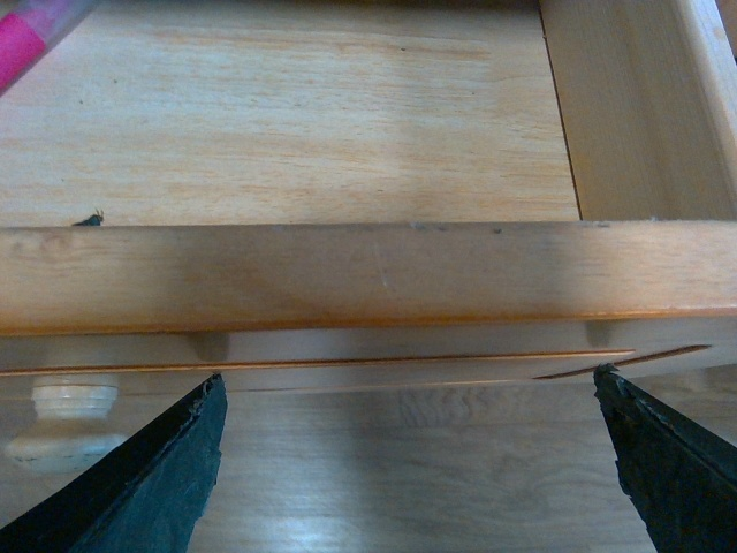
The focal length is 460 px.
The surface at (x=327, y=209) to the marker near (x=29, y=39), how far in inches? Reply in plain English.
It's about 6.0in.

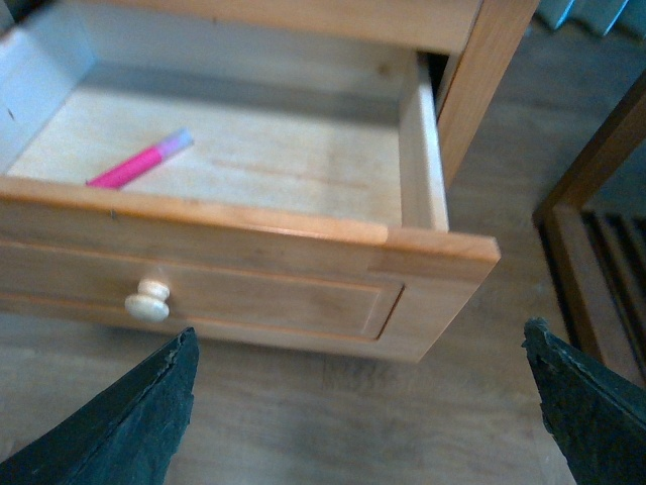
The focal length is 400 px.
The surface at (x=539, y=221) to the knob near (x=148, y=300), how far in inches? Reply in plain English.
It's about 28.6in.

